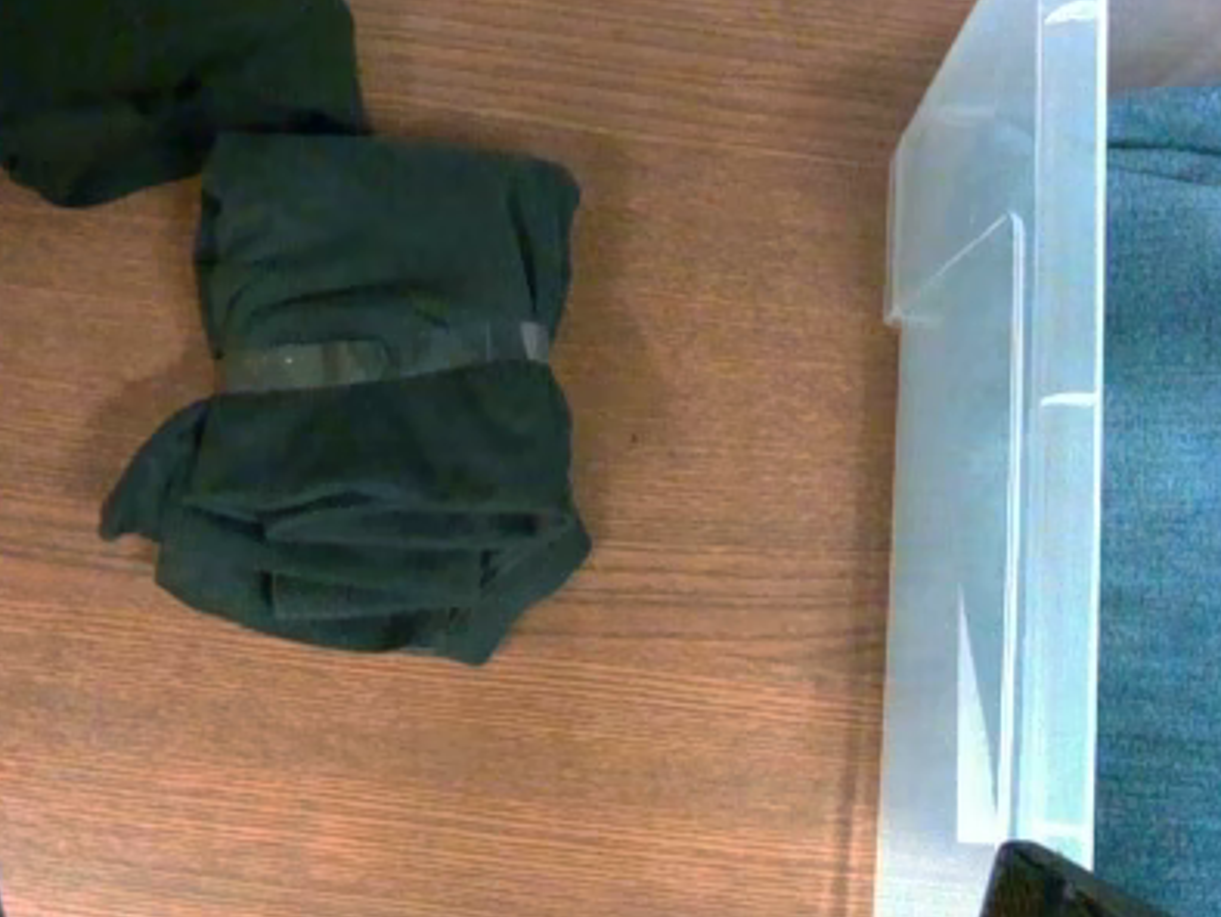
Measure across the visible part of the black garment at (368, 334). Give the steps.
Actual span ≈ 15.3 cm
Edges: (332, 647), (391, 142)
Span in the image = sqrt((391 - 332)^2 + (647 - 142)^2) = 508 px
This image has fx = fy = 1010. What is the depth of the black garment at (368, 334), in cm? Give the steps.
Depth = focal length * actual span / span in the image = 1010 * 15.3 / 508 = 30.4 cm
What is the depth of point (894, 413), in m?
0.33
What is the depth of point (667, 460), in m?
0.33
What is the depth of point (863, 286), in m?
0.34
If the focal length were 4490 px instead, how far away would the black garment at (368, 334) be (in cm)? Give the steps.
Depth = focal length * actual span / span in the image = 4490 * 15.3 / 508 = 135.2 cm
